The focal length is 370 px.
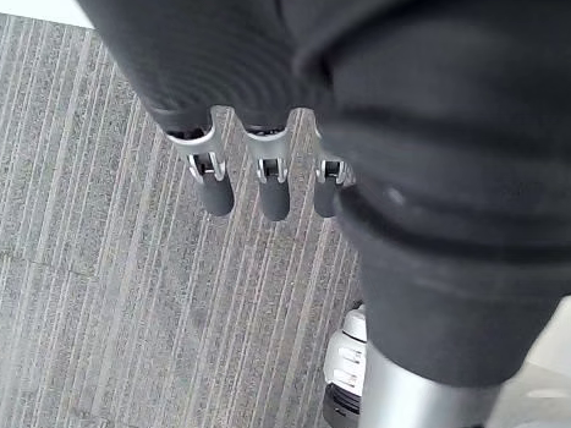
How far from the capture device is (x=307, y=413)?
0.59 meters

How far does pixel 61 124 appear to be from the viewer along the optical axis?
0.70 m

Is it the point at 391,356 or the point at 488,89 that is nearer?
the point at 488,89

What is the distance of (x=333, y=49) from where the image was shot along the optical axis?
0.226 feet

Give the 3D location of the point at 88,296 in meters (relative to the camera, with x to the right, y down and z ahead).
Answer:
(-0.326, 0.141, 0.661)

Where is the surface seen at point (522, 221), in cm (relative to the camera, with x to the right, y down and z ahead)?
(4.4, 0.1, 6.4)

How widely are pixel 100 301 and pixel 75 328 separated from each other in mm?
64

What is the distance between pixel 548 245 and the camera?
0.07m

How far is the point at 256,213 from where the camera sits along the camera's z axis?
62.6 cm

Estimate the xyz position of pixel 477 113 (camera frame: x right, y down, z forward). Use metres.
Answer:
(0.033, -0.017, 0.062)

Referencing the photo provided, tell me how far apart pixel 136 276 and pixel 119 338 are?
0.351ft

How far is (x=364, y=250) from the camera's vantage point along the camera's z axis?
0.08 metres

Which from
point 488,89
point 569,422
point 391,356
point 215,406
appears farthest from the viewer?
point 215,406

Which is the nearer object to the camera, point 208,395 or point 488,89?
point 488,89

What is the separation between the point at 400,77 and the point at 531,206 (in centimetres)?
3.3

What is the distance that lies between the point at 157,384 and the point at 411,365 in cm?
65.0

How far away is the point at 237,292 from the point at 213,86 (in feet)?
1.82

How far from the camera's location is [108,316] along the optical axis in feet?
2.14

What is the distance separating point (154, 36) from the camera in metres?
0.08

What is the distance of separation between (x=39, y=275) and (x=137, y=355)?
0.21m

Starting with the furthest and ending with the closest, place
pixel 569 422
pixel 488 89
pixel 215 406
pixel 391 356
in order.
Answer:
pixel 215 406 → pixel 569 422 → pixel 391 356 → pixel 488 89

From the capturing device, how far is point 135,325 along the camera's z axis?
2.110 feet

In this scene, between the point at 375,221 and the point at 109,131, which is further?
the point at 109,131
